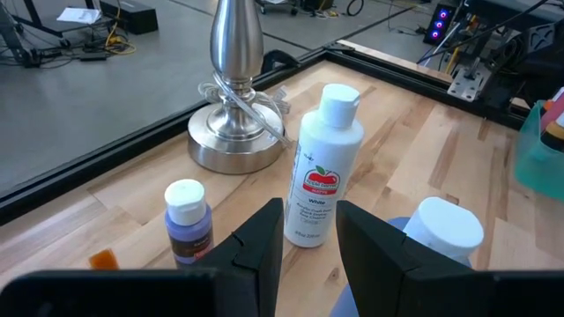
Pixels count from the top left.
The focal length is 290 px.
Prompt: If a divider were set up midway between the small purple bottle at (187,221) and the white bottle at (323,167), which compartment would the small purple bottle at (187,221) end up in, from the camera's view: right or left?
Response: left

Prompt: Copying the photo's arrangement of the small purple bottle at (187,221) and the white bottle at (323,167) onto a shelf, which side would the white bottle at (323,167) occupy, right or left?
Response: right

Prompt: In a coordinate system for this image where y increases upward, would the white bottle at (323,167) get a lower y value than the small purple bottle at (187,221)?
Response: no

